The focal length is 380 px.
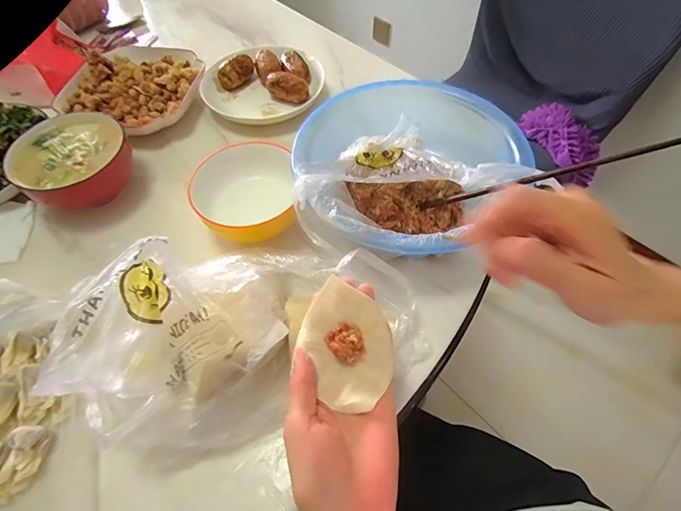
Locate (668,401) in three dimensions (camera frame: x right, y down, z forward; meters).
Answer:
(0.901, 0.400, 1.051)

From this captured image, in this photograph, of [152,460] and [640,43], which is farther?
[640,43]

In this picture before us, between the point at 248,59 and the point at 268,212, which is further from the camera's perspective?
the point at 248,59

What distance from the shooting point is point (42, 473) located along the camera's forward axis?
31.0 cm

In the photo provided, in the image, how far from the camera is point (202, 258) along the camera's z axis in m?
0.427

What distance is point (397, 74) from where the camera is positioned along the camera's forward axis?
1.990 feet

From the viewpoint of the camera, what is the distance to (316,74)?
1.881 feet

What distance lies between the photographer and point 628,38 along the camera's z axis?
2.926ft

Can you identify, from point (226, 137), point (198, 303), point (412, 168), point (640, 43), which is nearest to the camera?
point (198, 303)

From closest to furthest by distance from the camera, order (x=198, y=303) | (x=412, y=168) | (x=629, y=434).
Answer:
(x=198, y=303) → (x=412, y=168) → (x=629, y=434)

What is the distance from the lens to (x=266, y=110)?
0.555 meters

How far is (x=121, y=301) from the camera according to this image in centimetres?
27.5

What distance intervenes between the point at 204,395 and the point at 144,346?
6.3 centimetres

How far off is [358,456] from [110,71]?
60.9 cm

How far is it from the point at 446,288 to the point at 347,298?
0.154 m

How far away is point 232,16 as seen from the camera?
713 millimetres

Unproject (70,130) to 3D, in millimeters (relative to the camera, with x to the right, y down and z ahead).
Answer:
(-323, -149, 456)

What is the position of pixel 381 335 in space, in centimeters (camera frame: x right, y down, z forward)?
(3.1, 6.1, 29.0)

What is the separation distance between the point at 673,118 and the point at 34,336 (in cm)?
155.2

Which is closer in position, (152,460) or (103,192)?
(152,460)

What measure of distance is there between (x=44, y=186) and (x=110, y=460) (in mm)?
281

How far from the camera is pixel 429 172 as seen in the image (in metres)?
0.398

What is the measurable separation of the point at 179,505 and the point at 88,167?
35.2cm
